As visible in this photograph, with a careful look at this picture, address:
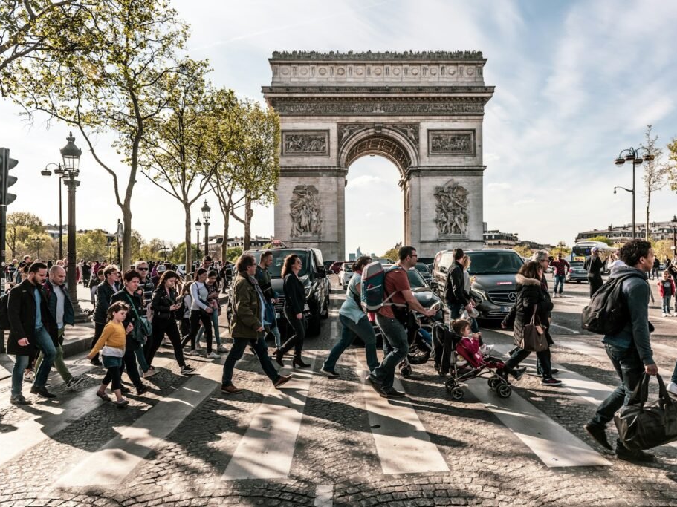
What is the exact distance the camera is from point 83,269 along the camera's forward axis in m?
30.6

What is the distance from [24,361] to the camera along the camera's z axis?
610cm

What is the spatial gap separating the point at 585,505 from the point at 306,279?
29.3ft

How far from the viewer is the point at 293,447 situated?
4.42 metres

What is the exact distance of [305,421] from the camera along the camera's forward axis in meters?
5.17

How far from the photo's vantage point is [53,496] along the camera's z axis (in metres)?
3.53

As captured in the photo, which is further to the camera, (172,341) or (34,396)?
(172,341)

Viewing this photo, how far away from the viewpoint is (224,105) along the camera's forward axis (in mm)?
20158

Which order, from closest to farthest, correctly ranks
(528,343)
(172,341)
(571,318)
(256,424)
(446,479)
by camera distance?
(446,479) < (256,424) < (528,343) < (172,341) < (571,318)

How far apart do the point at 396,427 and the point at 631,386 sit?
201 cm

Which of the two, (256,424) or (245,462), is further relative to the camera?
(256,424)

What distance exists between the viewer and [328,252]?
36120mm

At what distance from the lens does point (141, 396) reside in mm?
6314

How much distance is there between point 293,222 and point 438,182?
10513 millimetres

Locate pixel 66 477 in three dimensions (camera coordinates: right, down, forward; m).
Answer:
(-2.06, 1.70, 3.84)

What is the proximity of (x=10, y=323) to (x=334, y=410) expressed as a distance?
4.01 meters

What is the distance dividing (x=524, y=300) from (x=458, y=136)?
105ft

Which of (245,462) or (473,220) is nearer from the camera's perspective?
(245,462)

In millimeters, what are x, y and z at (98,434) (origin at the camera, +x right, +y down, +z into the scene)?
(-2296, 1733, 4853)

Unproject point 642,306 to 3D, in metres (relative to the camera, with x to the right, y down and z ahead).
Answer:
(2.33, 0.40, 4.04)

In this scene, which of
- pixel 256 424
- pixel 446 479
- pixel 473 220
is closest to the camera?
pixel 446 479

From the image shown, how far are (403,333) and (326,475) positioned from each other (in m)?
2.58

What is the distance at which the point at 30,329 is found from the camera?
6181mm
